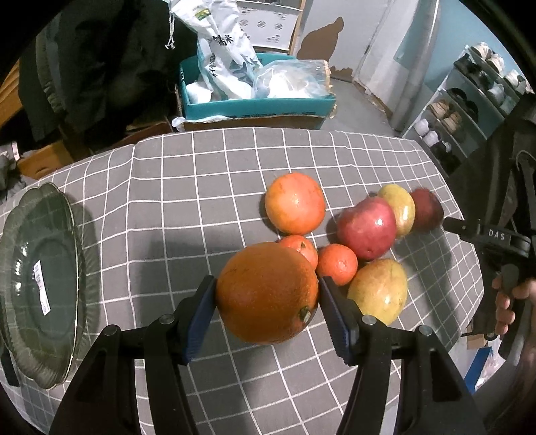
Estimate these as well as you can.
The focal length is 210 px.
Q1. Using the red apple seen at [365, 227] as the baseline, is the teal box seen at [254, 107] closer to the camera or farther from it?
A1. Farther.

Q2. The red apple stays put while the reddish-orange fruit seen at [267, 287] is moved to it. Is that move closer to the camera or farther from the camera?
A2. Farther.

Q3. Vertically in the frame, which direction is the reddish-orange fruit seen at [267, 287] from the grey checked cloth seen at [170, 206]: down or up?
A3. Down.

Q4. The teal box seen at [254, 107] is the target. Which way does the red apple have to move in the image to reach it, right or left?
A4. Left.

Q5. Which vertical direction in the image is the grey checked cloth seen at [170, 206] from the teal box seen at [254, 107]? Answer up or down.
A5. Down.

Q6. Quick check: is the reddish-orange fruit seen at [267, 287] less than 2 cm wide? Answer yes or no.
A6. No.

